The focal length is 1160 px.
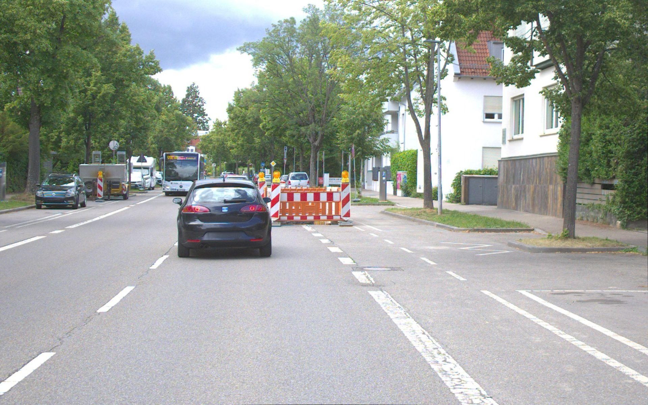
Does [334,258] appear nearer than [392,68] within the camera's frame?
Yes

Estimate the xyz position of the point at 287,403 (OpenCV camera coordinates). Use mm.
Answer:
(-238, 1386, 7885)

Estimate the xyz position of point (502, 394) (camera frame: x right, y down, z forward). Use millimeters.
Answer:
(1300, 1401, 8303)

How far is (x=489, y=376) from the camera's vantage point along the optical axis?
29.5ft

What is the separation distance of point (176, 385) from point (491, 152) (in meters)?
53.7

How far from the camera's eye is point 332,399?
805 cm

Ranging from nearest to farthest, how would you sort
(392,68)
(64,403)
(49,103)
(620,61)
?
(64,403), (620,61), (392,68), (49,103)

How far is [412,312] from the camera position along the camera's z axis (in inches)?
517

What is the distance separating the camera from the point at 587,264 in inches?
794

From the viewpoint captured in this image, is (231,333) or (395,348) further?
(231,333)

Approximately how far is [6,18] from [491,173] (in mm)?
30672

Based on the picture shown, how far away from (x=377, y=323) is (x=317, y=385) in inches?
147

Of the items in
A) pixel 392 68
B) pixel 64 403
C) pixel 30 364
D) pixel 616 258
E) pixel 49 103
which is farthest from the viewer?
pixel 49 103

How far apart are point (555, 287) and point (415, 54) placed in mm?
27341

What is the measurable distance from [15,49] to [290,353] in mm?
27564

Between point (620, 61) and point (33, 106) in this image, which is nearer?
point (620, 61)

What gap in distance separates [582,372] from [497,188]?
149 ft

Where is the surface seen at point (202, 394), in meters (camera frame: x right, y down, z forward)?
(-0.83, 1.35, 8.05)

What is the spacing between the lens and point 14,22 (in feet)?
110

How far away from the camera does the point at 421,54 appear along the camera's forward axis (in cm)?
4289

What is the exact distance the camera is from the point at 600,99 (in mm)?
24131

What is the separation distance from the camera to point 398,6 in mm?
42948

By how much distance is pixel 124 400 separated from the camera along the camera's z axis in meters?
7.85
